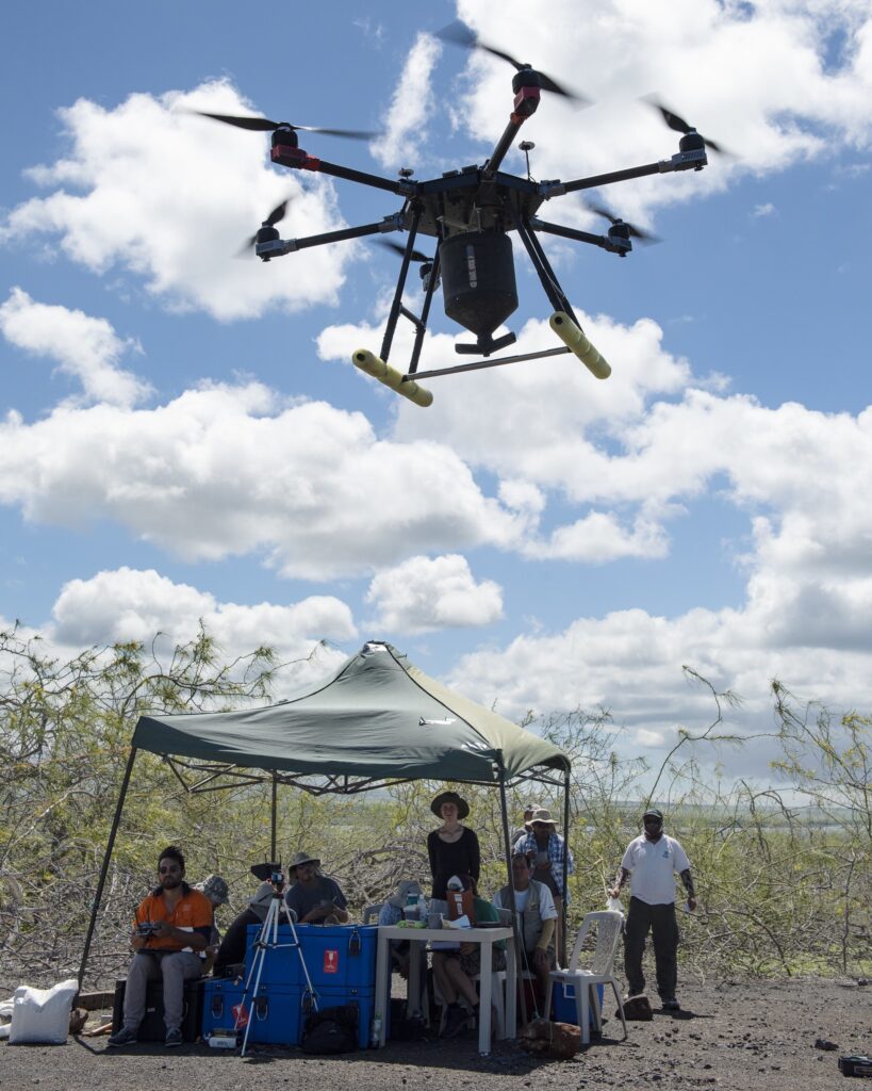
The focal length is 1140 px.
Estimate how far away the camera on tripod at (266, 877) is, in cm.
743.0
